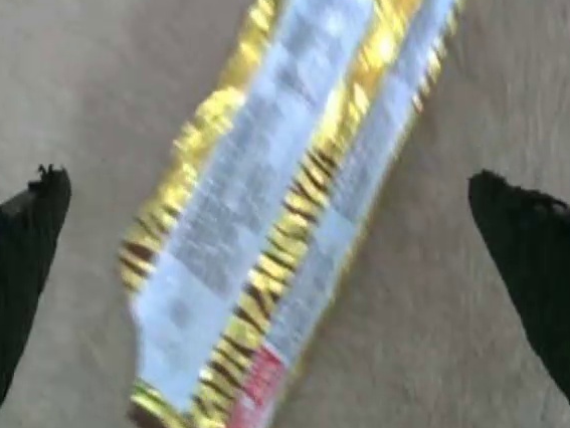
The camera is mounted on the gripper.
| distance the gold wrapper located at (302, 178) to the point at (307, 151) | 8 millimeters |
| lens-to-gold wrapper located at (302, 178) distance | 182 millimeters |
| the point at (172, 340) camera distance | 185 millimeters |
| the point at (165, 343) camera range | 186 millimeters |
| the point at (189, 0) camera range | 205 millimeters |
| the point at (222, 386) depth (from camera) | 184 millimeters |
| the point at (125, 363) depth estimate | 196 millimeters |
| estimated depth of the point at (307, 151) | 182 millimeters |
